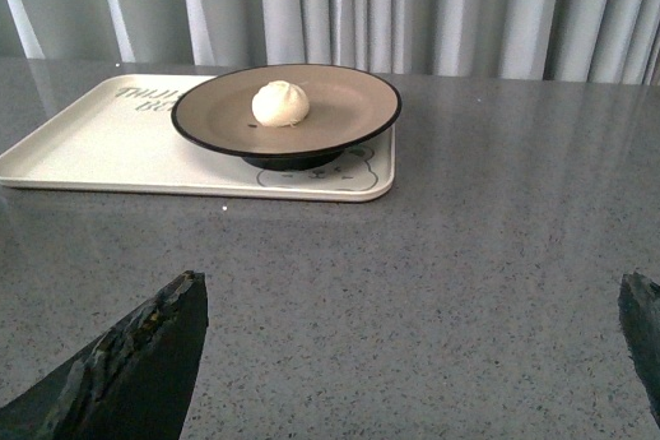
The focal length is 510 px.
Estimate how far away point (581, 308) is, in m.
0.336
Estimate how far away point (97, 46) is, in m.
0.761
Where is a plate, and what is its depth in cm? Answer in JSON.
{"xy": [353, 103], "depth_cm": 54.5}
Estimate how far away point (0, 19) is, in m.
0.749
